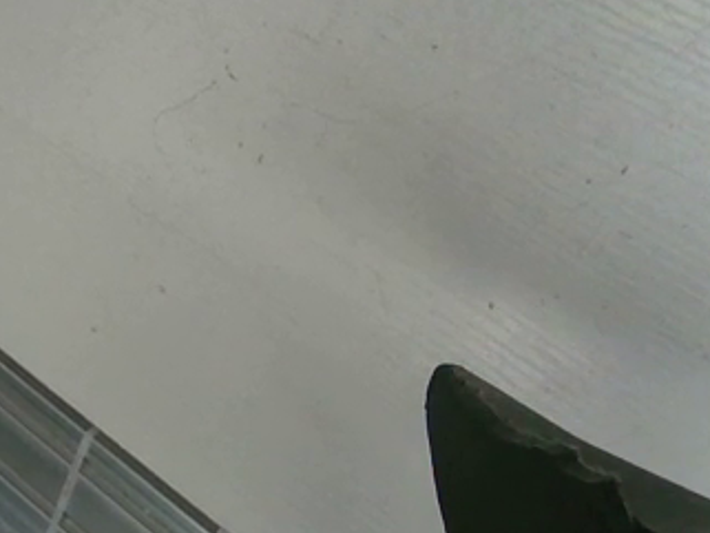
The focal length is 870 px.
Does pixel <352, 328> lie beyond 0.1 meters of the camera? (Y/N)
Y
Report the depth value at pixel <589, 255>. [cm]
Close to 28.5 centimeters.
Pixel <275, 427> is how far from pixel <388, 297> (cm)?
~6.8 centimeters
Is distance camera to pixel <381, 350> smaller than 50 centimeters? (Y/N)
Y
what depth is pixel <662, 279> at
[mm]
Somewhere near 279 millimeters.
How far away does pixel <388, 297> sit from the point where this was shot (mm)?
Pixel <388, 297> sits about 306 millimeters away.
